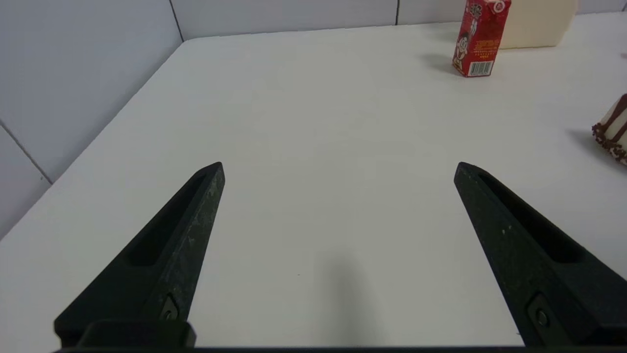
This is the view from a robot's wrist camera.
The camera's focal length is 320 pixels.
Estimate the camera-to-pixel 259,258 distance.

21.3cm

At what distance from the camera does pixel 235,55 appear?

50.2cm

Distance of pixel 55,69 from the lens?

30.8cm

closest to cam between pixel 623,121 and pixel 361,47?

pixel 623,121

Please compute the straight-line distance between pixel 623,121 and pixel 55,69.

51.3cm

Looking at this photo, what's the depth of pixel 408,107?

34.8cm

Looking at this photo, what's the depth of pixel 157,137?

33.5cm

